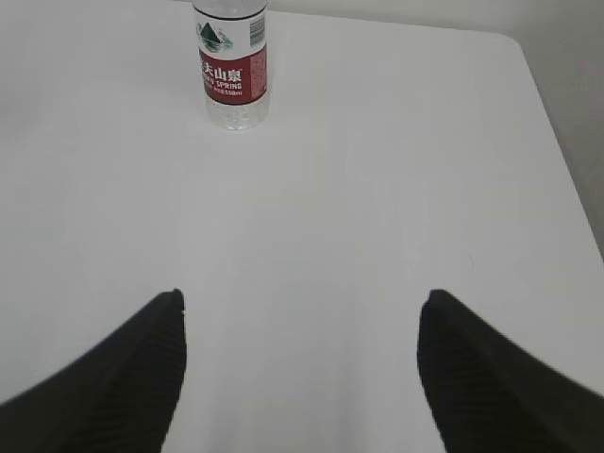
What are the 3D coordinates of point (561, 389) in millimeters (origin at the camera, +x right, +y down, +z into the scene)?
(41, 29, 75)

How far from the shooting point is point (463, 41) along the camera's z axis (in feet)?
2.01

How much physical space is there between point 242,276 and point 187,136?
6.73 inches

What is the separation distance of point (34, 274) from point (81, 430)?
1.123 feet

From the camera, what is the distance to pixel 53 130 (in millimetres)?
456

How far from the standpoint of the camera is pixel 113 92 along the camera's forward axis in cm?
49.7

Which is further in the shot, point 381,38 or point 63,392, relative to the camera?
point 381,38

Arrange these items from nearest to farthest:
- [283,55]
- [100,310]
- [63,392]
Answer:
[63,392]
[100,310]
[283,55]

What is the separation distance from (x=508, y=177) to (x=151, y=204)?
13.57 inches

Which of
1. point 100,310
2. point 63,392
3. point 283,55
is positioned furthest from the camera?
point 283,55

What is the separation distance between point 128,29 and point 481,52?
444mm

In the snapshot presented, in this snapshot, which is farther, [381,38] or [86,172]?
[381,38]

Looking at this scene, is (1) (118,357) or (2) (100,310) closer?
(1) (118,357)

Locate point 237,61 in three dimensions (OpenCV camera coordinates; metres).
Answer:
(-0.059, -0.131, 0.411)

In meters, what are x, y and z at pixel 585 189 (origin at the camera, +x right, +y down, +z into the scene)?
(0.523, -0.038, 0.868)

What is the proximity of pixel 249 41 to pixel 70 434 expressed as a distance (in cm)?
37.8

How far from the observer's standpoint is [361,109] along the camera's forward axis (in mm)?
514

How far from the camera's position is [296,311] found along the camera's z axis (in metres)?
0.36

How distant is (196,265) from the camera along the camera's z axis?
37.6cm

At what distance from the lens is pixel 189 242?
390 millimetres

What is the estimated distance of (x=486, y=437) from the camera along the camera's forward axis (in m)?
0.08

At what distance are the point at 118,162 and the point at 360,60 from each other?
309 mm

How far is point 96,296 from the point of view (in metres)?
0.35
